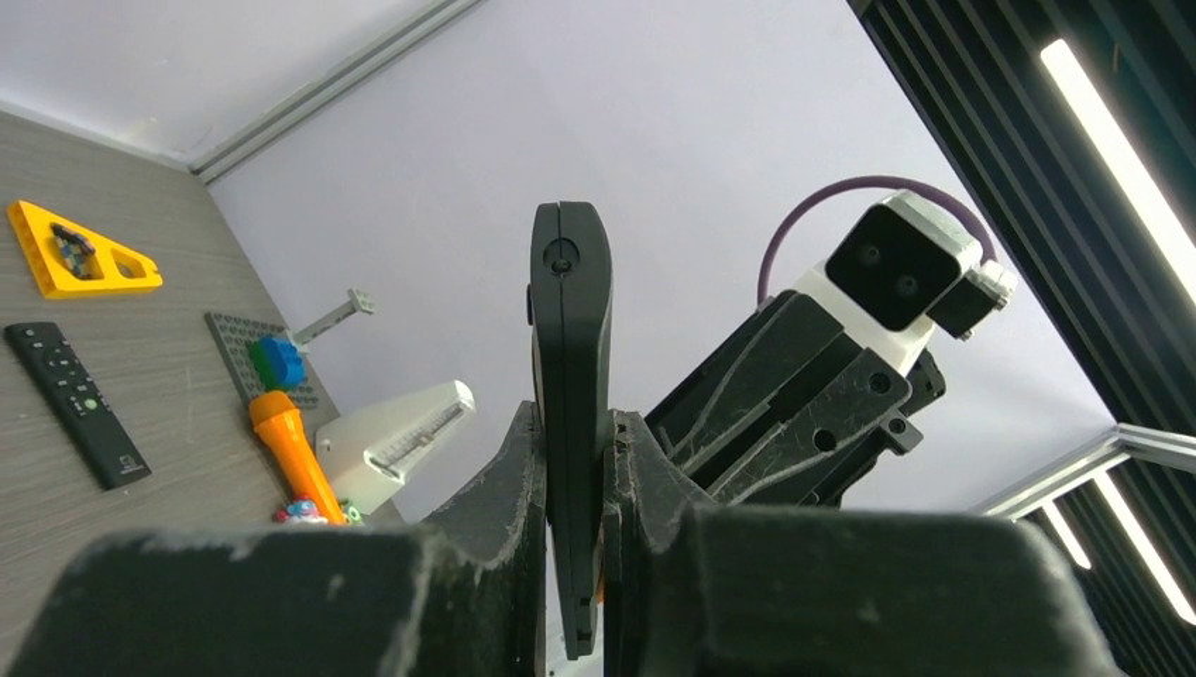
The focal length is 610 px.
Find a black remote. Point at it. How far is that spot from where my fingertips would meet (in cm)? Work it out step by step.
Where the fingertips would meet: pixel (584, 415), depth ≈ 14.9 cm
Black remote: pixel (38, 344), depth ≈ 48.3 cm
Ahead = object depth - fingertip depth = 48.3 - 14.9 = 33.4 cm
Right of the fingertips ≈ -44.5 cm
Down from the fingertips ≈ -1.5 cm
Distance = sqrt(ahead^2 + right^2 + down^2) = sqrt(33.4^2 + (-44.5)^2 + (-1.5)^2) = 55.7 cm
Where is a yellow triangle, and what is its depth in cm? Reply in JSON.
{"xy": [121, 268], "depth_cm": 62.0}
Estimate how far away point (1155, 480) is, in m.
2.711
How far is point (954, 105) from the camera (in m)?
2.585
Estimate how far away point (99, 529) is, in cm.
45.9
